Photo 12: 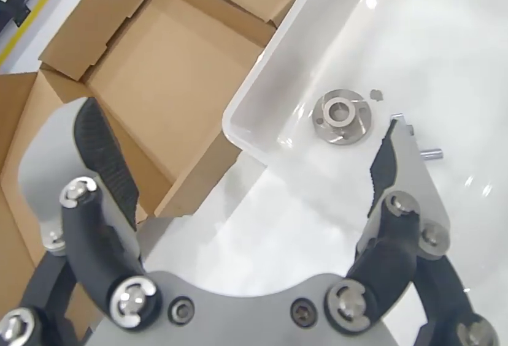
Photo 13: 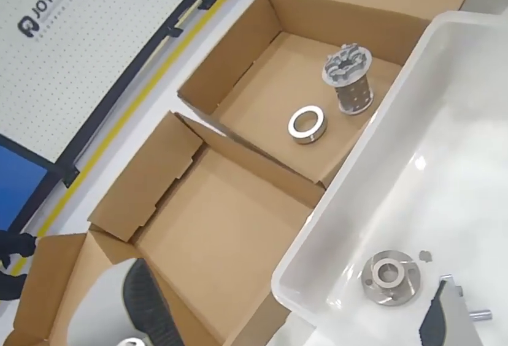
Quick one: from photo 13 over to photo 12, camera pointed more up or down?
down
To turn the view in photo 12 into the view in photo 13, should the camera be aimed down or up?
up
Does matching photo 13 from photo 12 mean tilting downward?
no
